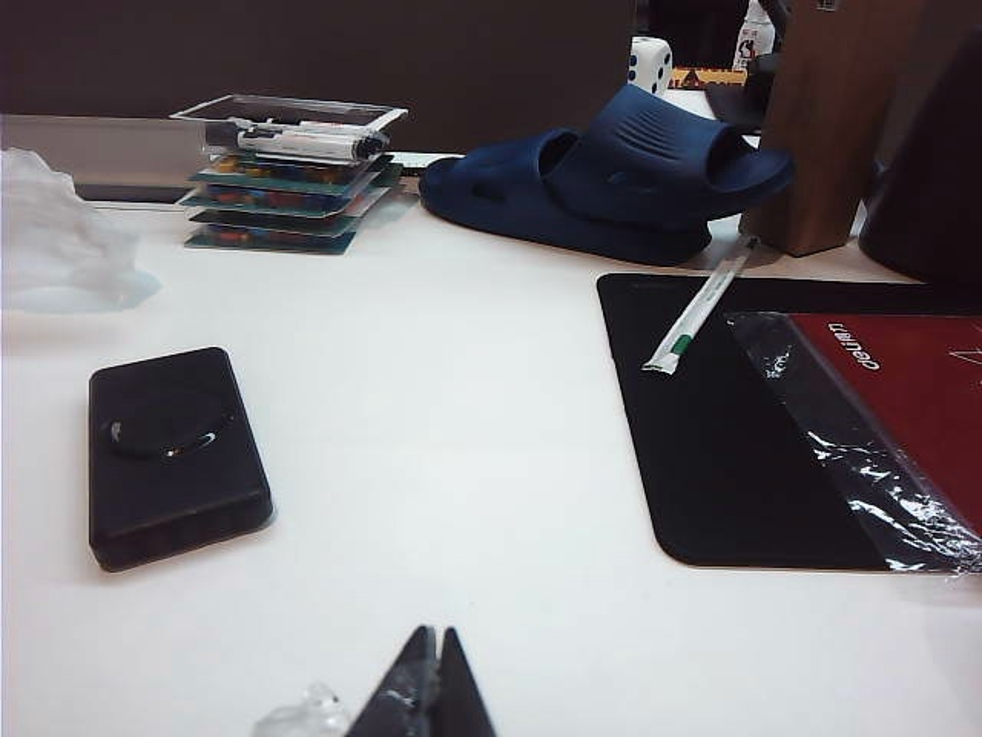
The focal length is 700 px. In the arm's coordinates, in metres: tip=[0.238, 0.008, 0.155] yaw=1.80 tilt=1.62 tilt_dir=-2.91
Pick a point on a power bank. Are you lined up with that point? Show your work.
Power bank: at (174, 452)
Spot straight below the gripper: below the picture
Offset right in the picture ≈ -0.139 m
Offset up in the picture ≈ 0.189 m
Picture right, in the arm's axes = (cos(yaw), sin(yaw)) = (cos(1.80), sin(1.80)) = (-0.227, 0.974)
Picture up, in the arm's axes = (-sin(yaw), cos(yaw)) = (-0.974, -0.227)
Move = offset right × picture right + offset up × picture up = -0.139 × (-0.227, 0.974) + 0.189 × (-0.974, -0.227) = (-0.153, -0.178) m
Goal = tip + move = (0.238, 0.008) + (-0.153, -0.178) = (0.085, -0.170) m
Length of the move = √((-0.153)² + (-0.178)²) = 0.235 m
Lined up (within 0.02 m)? 0.235 ≥ 0.02, so no
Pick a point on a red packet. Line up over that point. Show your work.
Red packet: at (898, 370)
Spot straight below the gripper: below the picture
Offset right in the picture ≈ 0.243 m
Offset up in the picture ≈ 0.305 m
Picture right, in the arm's axes = (cos(yaw), sin(yaw)) = (cos(1.80), sin(1.80)) = (-0.227, 0.974)
Picture up, in the arm's axes = (-sin(yaw), cos(yaw)) = (-0.974, -0.227)
Move = offset right × picture right + offset up × picture up = 0.243 × (-0.227, 0.974) + 0.305 × (-0.974, -0.227) = (-0.352, 0.167) m
Goal = tip + move = (0.238, 0.008) + (-0.352, 0.167) = (-0.114, 0.175) m
Length of the move = √((-0.352)² + 0.167²) = 0.390 m
Lined up already (within 0.02 m)? 0.390 ≥ 0.02, so no
